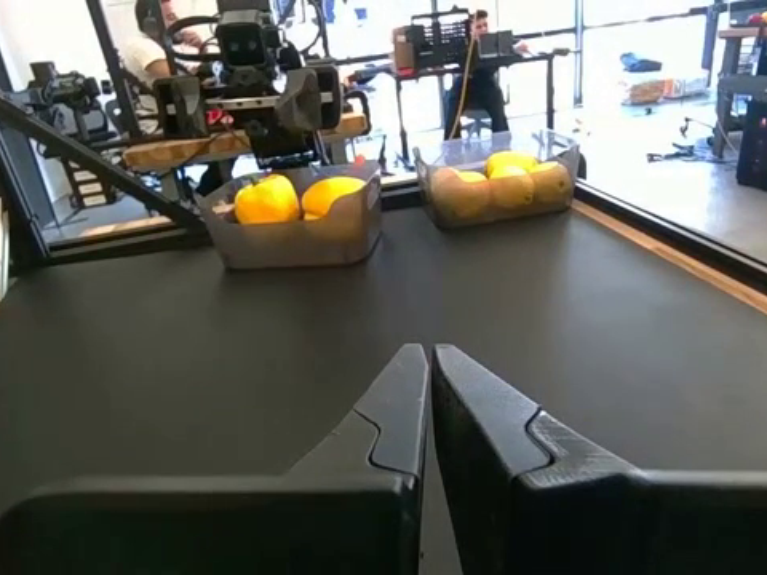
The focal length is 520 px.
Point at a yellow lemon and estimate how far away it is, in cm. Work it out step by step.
Location: (266, 200)
Endpoints: (236, 201), (297, 197)
Size in the image = sqrt((297 - 236)**2 + (201 - 197)**2) = 61 px
True size ~ 7.3 cm
Distance from the camera = focal length * true size / size in the image = 520 * 7.3 / 61 = 62.2 cm
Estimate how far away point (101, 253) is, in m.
0.700
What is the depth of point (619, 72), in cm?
467.3
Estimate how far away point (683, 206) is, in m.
2.794
